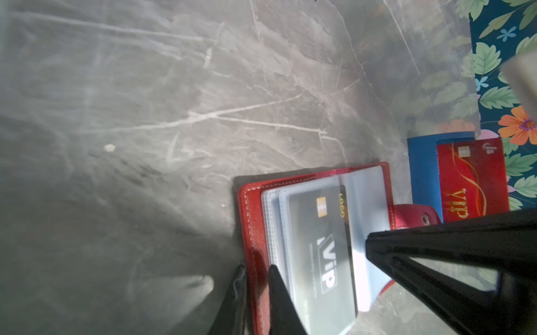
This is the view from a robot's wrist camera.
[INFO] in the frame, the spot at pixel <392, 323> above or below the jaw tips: Below.
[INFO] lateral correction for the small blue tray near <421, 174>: Right.
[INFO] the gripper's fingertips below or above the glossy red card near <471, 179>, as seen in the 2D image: Below.
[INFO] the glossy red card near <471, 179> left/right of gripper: Right.
